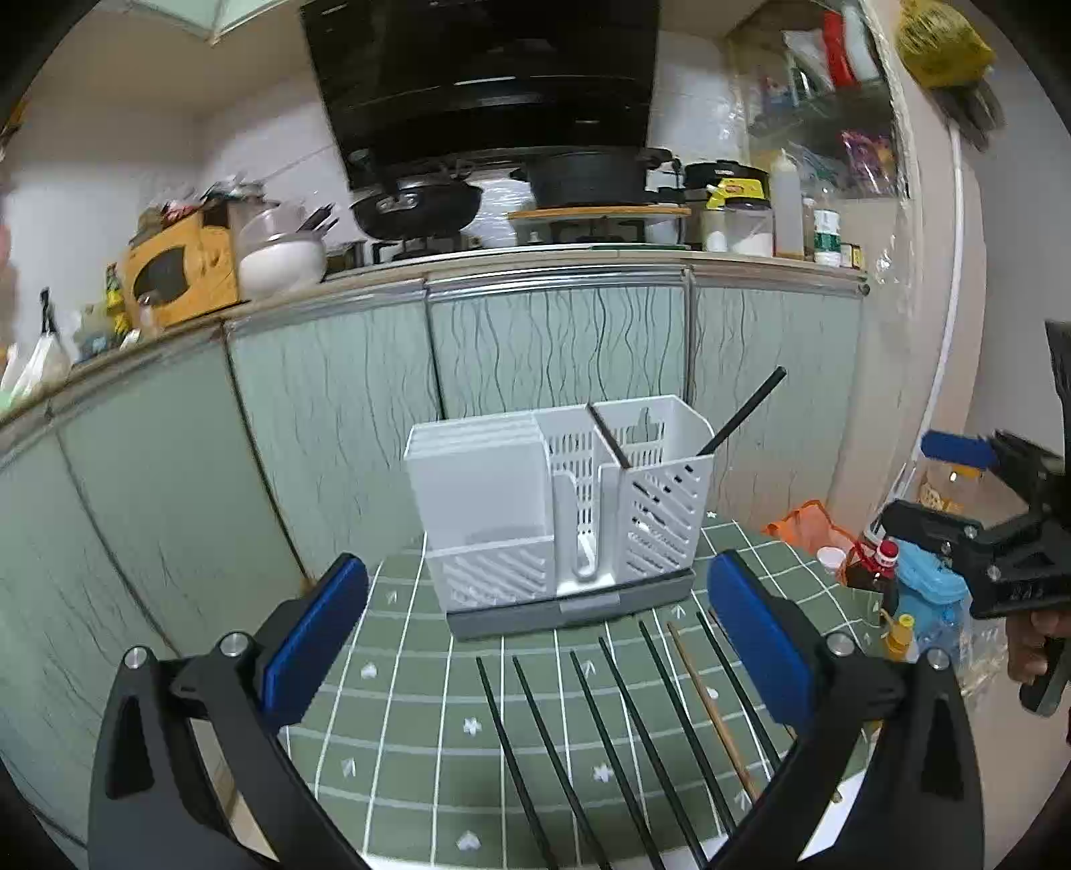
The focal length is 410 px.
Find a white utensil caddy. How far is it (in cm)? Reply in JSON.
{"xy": [529, 508], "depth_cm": 31.5}
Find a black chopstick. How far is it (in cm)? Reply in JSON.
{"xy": [511, 759], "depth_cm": 23.8}
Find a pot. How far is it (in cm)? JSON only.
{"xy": [593, 177], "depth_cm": 74.8}
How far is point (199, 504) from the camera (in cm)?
56.7
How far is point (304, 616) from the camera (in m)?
0.075
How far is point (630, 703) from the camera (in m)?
0.275
